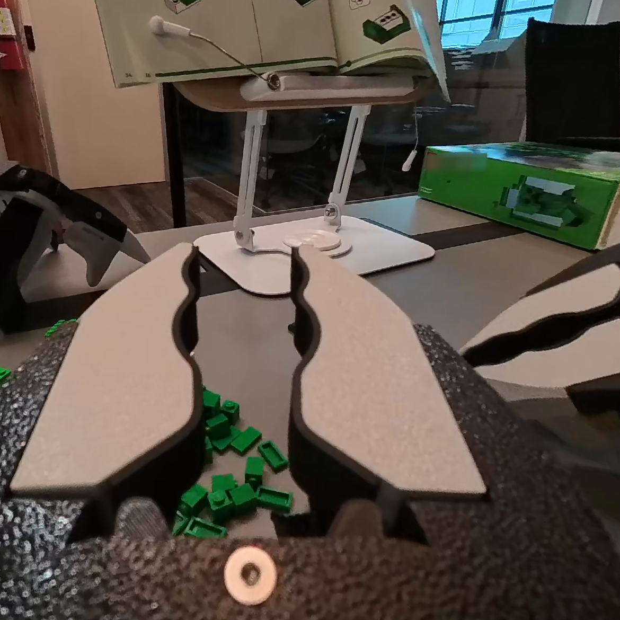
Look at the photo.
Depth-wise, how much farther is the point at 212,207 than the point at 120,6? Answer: Looks like 272.3 centimetres.
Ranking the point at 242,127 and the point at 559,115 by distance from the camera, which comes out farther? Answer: The point at 242,127 is the farther one.
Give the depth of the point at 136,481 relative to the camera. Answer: I'd say 6.4 centimetres.
